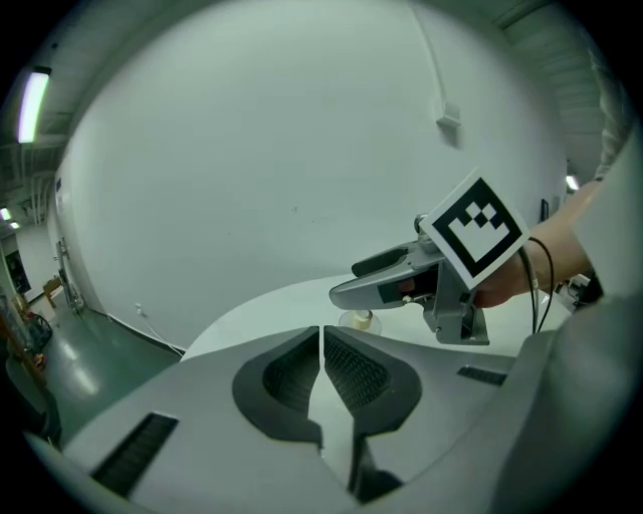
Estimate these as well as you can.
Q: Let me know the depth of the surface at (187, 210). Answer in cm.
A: 45.5 centimetres
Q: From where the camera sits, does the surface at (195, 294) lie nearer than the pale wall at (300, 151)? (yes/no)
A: no
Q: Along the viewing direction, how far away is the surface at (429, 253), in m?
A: 0.122 metres
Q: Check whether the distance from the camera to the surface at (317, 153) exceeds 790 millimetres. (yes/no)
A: no
